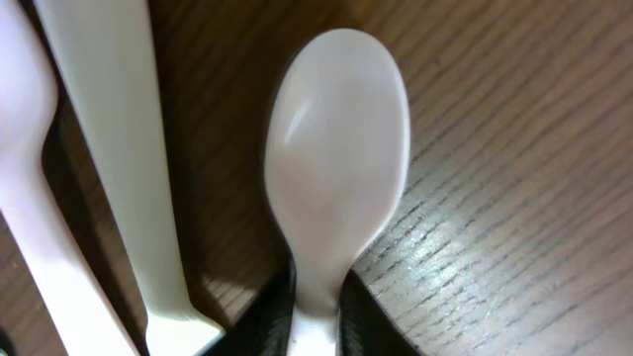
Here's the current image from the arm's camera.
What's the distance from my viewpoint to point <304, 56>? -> I'd say 7.2 centimetres.
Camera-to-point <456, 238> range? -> 9.1 centimetres, roughly.
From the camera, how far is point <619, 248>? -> Approximately 9.3 centimetres.
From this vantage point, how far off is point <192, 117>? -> Around 7.9 centimetres.
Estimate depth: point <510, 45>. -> Roughly 7.4 centimetres.
